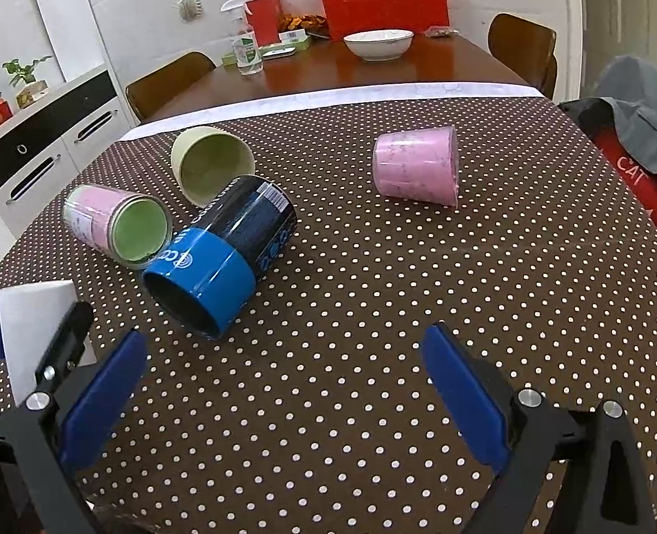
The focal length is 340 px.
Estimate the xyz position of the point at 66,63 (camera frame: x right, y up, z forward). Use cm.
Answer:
(-134.2, 104.0, 116.9)

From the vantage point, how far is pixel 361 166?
35.8 centimetres

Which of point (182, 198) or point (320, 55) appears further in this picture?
point (320, 55)

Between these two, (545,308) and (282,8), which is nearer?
(545,308)

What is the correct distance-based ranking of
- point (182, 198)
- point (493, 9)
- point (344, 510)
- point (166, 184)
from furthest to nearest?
point (493, 9) → point (166, 184) → point (182, 198) → point (344, 510)

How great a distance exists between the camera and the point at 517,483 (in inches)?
1.96

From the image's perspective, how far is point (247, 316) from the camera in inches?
9.47

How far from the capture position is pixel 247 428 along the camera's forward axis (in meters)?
0.181

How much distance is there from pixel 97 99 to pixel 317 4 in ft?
3.551

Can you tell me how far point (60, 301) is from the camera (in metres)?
0.145

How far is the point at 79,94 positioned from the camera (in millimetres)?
1079

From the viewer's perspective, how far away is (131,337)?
95mm

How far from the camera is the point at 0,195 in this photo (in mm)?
775

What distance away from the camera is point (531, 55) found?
67.5 cm

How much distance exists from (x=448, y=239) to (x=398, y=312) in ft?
0.264

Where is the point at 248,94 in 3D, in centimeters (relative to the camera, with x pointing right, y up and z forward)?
(-15.6, 35.1, 62.7)

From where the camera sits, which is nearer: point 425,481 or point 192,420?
point 425,481

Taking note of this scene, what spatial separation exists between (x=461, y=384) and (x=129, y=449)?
0.651 ft

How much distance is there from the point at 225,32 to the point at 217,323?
4.576 ft

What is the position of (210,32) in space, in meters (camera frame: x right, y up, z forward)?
(-0.467, 0.968, 1.125)

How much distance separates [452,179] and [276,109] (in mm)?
386

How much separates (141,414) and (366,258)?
19.8 cm

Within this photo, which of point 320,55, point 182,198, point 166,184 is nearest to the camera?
point 182,198
